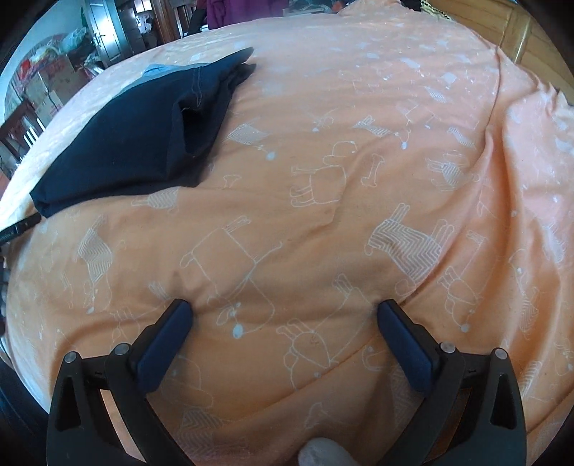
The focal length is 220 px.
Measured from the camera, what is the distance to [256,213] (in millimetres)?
116

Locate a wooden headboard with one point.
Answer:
[502,25]

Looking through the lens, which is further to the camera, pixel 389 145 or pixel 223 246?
pixel 389 145

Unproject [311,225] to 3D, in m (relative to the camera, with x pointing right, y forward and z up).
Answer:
(0.014, 0.111, 0.008)

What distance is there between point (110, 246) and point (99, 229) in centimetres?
2.2

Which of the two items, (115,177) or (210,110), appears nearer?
(115,177)

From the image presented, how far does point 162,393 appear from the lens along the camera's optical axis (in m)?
0.07

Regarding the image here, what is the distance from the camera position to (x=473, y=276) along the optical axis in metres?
0.09

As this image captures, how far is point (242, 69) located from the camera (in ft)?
0.73

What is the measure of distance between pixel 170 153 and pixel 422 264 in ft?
0.53

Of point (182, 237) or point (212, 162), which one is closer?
point (182, 237)

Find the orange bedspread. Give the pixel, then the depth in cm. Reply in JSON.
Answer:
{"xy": [358, 179], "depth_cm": 12.2}

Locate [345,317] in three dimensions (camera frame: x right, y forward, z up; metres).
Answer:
(0.027, 0.091, -0.034)

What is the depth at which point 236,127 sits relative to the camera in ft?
0.52

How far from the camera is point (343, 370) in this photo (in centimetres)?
7.9

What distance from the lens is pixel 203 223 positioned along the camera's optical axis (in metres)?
0.11

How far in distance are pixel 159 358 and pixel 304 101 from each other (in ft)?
0.69

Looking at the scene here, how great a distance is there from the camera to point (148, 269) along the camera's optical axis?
10.3cm

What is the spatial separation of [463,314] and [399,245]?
5.4 cm
